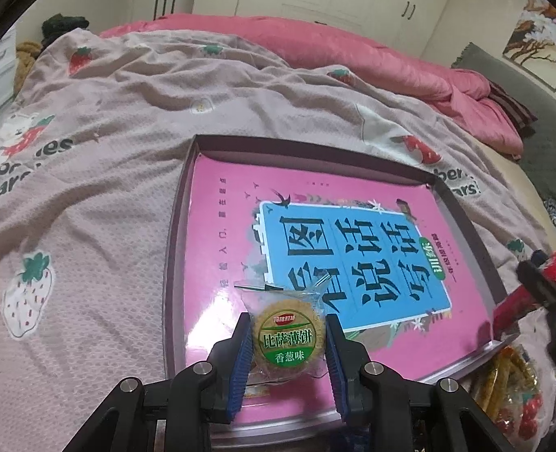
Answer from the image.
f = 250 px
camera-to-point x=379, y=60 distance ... 0.575 m
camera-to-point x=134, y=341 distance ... 0.117 m
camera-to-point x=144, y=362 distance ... 0.111 m
